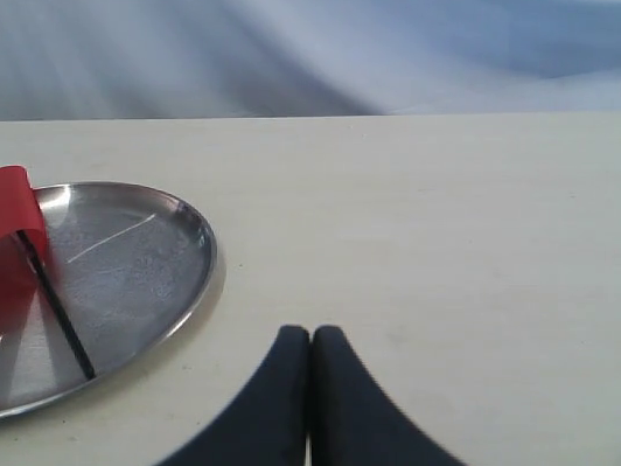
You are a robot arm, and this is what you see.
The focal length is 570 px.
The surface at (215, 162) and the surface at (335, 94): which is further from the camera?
The surface at (335, 94)
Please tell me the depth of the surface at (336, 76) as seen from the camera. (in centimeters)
104.0 cm
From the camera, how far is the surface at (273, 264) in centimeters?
44.3 cm
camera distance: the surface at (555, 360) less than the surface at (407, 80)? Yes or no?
Yes
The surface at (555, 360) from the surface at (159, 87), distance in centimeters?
90.8 cm
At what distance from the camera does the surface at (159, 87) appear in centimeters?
107.4 cm
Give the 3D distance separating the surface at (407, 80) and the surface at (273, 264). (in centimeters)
69.4 cm
